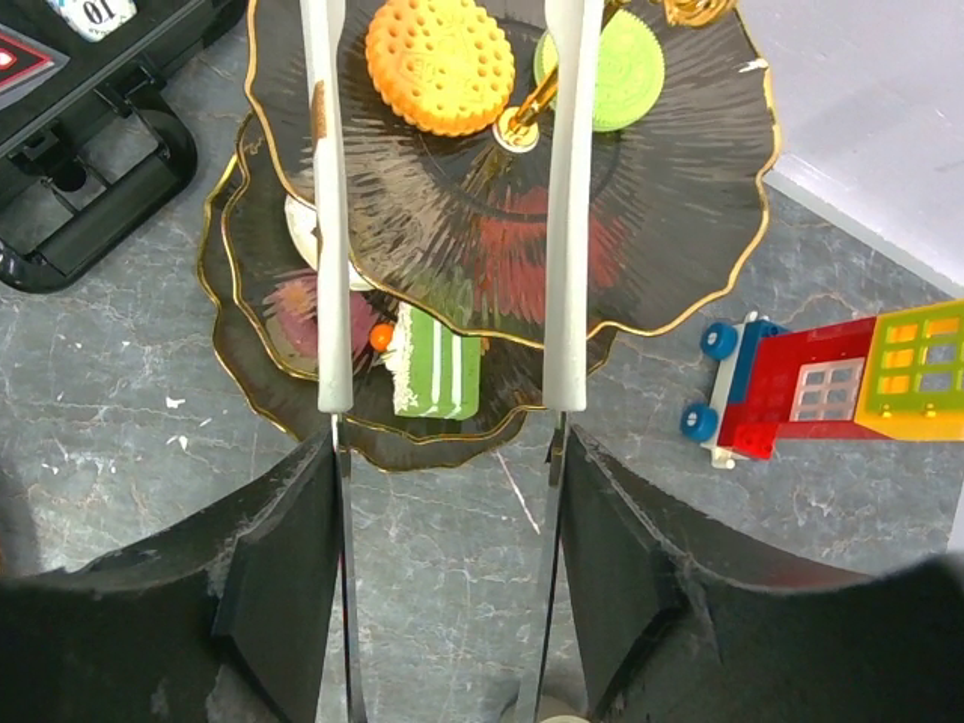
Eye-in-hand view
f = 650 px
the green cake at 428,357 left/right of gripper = left
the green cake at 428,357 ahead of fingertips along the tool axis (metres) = 0.106
